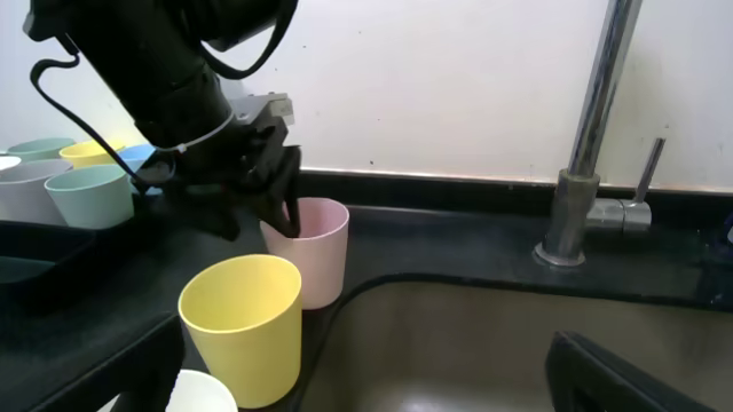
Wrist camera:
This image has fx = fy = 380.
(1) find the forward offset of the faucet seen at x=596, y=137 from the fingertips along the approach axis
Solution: around 25.4 cm
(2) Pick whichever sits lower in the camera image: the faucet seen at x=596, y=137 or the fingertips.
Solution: the fingertips
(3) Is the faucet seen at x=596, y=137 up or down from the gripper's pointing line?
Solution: down
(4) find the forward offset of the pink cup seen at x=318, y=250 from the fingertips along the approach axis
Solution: around 17.5 cm
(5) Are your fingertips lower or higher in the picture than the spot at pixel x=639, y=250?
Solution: lower
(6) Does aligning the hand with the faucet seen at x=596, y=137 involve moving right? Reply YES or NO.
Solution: YES
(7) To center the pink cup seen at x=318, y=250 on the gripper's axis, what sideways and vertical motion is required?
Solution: left 4.0 cm and down 9.7 cm
